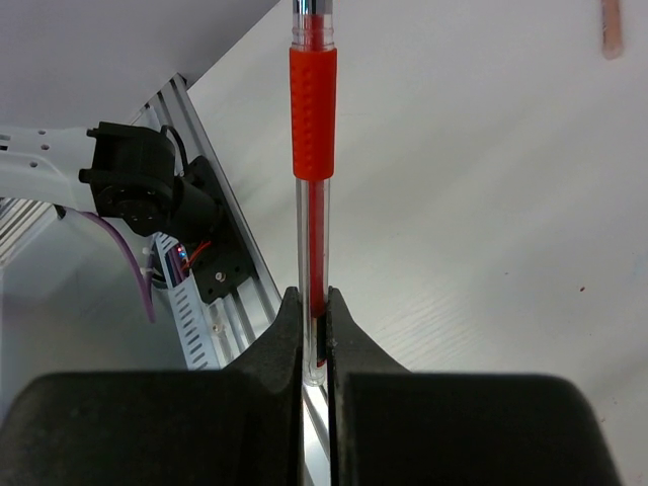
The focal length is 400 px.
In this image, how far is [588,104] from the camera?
0.307 meters

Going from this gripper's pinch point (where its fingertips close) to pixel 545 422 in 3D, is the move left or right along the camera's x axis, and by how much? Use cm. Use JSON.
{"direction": "right", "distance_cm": 2.0}

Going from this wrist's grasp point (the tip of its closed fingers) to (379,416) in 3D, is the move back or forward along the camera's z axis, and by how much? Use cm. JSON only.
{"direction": "back", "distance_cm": 11.6}

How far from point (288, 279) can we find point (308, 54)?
1.064 feet

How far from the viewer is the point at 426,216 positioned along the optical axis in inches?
13.49

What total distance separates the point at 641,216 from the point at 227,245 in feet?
1.186

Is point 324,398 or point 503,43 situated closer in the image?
point 324,398

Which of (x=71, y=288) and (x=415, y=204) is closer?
(x=415, y=204)

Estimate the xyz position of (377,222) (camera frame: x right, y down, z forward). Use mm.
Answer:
(51, -20, 365)

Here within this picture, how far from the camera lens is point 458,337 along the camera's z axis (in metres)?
0.297

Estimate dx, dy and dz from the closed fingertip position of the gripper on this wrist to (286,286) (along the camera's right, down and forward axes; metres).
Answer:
(-0.034, 0.020, 0.242)

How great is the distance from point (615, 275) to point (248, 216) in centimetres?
34.0

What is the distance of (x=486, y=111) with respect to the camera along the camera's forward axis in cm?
34.9

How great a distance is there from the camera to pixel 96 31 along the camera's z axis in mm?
549

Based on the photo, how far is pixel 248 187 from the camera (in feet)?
1.522

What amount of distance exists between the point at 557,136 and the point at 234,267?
1.043ft

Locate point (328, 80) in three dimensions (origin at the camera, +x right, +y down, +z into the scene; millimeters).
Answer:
(1, -34, 81)

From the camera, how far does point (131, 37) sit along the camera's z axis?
1.879ft

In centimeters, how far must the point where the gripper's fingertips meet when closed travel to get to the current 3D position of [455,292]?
19.3

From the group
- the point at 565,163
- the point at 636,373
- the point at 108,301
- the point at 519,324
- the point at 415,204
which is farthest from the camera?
the point at 108,301

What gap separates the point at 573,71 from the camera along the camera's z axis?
322mm

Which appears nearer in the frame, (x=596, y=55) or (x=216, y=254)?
(x=596, y=55)

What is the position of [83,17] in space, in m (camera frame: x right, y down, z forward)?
(-0.323, -0.307, 0.530)

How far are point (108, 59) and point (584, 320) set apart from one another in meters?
0.670

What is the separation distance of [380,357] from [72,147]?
0.357m

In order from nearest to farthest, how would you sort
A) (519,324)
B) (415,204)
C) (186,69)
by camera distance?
(519,324), (415,204), (186,69)

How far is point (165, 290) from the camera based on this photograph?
0.475m
